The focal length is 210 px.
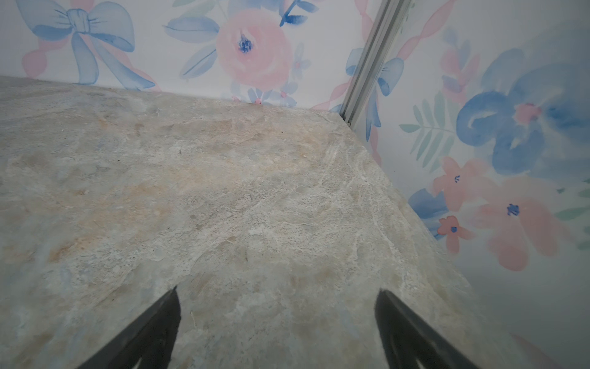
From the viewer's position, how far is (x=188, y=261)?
17.9cm

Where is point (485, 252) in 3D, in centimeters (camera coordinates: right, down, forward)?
(25.4, 7.9, 25.8)

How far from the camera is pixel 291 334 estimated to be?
16.1 centimetres

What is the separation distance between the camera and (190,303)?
159mm

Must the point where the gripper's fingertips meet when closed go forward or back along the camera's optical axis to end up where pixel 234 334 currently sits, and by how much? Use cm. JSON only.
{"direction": "forward", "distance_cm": 5.8}

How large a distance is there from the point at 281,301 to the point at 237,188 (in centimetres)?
12.6

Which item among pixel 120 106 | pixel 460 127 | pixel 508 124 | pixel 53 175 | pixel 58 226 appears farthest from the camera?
pixel 120 106

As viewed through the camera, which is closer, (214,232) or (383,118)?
(214,232)

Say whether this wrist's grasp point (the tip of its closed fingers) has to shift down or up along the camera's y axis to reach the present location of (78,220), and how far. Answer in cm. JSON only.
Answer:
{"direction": "up", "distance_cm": 2.1}

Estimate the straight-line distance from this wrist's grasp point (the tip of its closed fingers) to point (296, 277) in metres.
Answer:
0.10

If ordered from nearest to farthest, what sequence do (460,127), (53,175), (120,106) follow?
(53,175)
(460,127)
(120,106)

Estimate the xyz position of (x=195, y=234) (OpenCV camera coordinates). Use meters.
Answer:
(-0.082, 0.044, 0.197)

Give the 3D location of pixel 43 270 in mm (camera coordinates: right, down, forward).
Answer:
(-176, 59, 152)

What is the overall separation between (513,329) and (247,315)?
0.30 meters

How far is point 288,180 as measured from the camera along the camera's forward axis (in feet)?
0.92

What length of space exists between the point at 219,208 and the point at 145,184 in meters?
0.08

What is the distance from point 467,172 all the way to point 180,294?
35.8 centimetres

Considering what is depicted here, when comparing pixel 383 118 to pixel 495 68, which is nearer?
pixel 495 68

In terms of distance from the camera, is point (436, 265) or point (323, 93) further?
point (323, 93)

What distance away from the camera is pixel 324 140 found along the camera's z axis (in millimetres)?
375

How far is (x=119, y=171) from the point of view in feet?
0.75

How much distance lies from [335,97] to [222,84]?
259 mm

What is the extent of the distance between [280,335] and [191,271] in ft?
0.28

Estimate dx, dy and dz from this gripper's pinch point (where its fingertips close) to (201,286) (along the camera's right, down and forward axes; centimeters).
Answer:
(-6.7, 2.7, 7.3)

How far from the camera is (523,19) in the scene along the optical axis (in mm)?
229

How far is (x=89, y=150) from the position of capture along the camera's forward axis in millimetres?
241

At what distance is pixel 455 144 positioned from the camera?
288 mm
